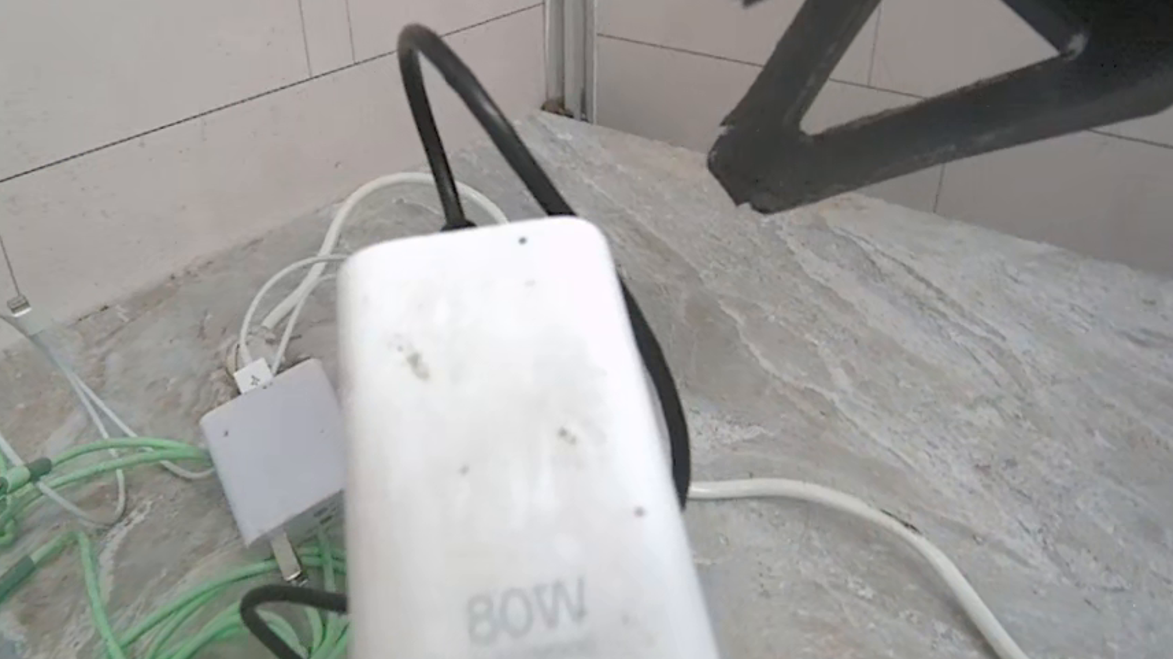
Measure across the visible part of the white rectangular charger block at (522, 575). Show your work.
Real span ≈ 3.0 cm
Edge pixels: (351, 598), (688, 553)
Apparent span = √((688 - 351)² + (598 - 553)²) = 340 px
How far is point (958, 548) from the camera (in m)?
0.347
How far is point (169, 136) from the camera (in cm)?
55.6
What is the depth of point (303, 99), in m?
0.622
